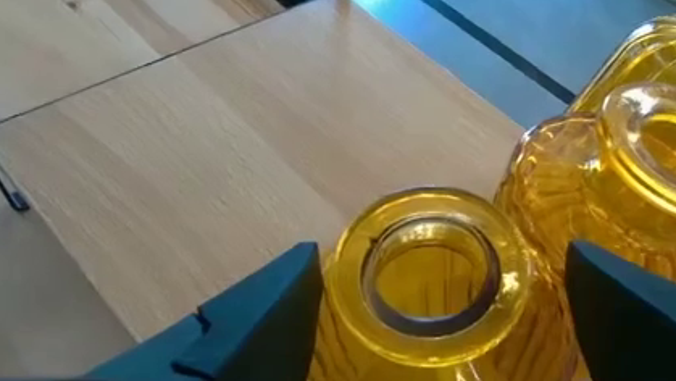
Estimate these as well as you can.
1. Not the pixel distance, the real one: how far is the spot at (194,343) from the spot at (221,62)?
approx 208 millimetres
2. Tell me how far into the scene the spot at (7,291) sits, measured from the camera.
It's roughly 226 millimetres from the lens.
3. How far off is the spot at (221,62) from whoever took this picture?
It's 256 millimetres away.
4. Camera-to-spot at (194,343) range?
69 millimetres.
5. Range to the spot at (647,288)?
Depth: 78 millimetres.
